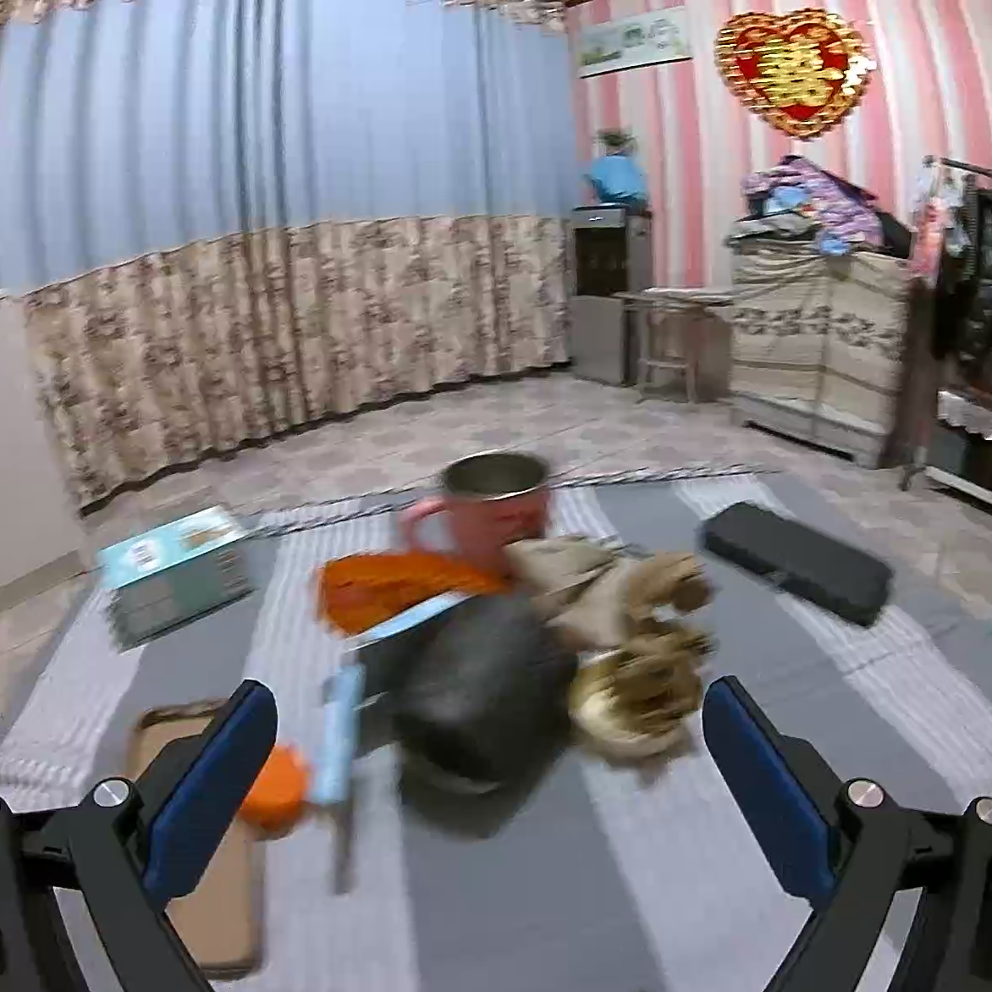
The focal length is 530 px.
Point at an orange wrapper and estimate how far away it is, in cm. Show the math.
Pixel: (403, 593)
Edges: (317, 605), (464, 559)
Span in pixels = √((464 − 317)² + (605 − 559)²) = 154 px
Real span ≈ 7.9 cm
Depth = focal length × real span / span in pixels = 530 × 7.9 / 154 = 27.2 cm
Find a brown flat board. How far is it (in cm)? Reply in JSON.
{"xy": [217, 890], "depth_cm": 16.0}
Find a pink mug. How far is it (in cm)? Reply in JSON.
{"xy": [487, 509], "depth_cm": 31.9}
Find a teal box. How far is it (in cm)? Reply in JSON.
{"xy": [174, 576], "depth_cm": 31.4}
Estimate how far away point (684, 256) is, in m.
2.408
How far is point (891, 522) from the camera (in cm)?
133.0
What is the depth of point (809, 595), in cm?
31.2
